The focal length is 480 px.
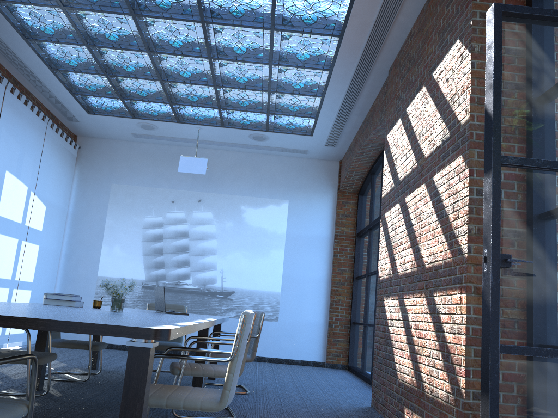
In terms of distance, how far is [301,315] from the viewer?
29.9ft

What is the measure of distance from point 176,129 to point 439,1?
552 centimetres

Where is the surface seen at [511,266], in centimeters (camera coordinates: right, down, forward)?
(100, 17, 208)

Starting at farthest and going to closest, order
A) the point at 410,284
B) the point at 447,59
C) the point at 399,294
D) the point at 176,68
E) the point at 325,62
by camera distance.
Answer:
the point at 176,68 > the point at 325,62 > the point at 399,294 > the point at 410,284 > the point at 447,59

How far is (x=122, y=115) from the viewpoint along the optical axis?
8257mm

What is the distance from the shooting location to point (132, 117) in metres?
8.32

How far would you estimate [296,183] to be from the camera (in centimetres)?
954

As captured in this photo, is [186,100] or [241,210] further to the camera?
[241,210]

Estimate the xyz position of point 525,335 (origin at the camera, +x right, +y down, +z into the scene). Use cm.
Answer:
(105, 46, 206)

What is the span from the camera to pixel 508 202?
2161 mm

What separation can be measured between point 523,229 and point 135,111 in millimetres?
7126

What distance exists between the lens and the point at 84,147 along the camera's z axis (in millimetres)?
9482

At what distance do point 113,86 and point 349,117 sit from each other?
359 centimetres

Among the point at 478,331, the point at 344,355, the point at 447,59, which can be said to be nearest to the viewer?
the point at 478,331

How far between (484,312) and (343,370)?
6.96m

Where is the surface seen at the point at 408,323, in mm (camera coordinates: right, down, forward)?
(1147, 841, 4278)

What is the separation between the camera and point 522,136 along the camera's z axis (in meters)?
2.22

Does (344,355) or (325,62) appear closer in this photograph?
(325,62)

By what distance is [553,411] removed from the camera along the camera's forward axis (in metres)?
2.02

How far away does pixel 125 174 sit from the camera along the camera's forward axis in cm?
942

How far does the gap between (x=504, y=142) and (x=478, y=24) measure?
169cm

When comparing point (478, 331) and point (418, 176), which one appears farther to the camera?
point (418, 176)

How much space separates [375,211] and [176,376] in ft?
15.8
